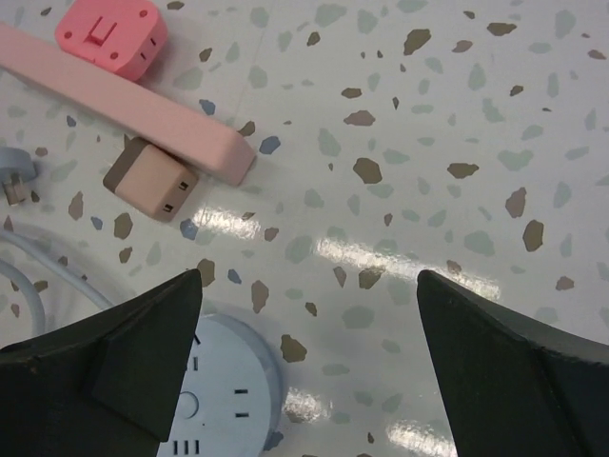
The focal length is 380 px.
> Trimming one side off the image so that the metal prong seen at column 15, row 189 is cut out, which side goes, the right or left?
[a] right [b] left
[b] left
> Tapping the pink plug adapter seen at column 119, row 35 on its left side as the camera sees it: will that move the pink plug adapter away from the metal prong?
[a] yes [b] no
[a] yes
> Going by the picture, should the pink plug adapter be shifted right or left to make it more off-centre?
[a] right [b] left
[b] left
